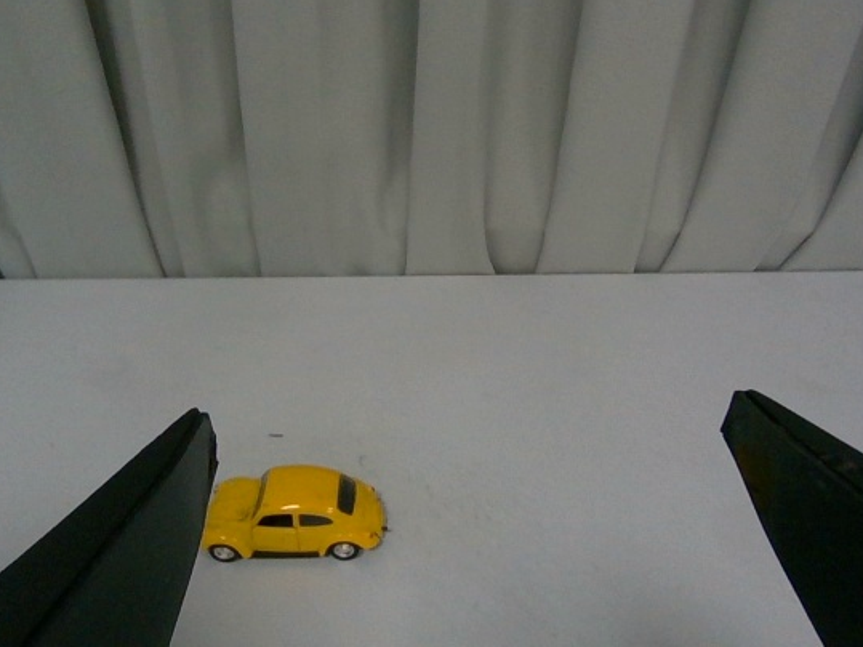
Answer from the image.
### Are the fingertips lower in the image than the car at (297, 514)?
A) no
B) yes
A) no

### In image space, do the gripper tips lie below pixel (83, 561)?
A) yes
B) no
B) no

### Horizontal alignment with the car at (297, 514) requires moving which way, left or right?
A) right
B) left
B) left

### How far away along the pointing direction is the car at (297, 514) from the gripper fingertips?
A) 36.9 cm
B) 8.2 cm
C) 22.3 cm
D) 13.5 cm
D) 13.5 cm

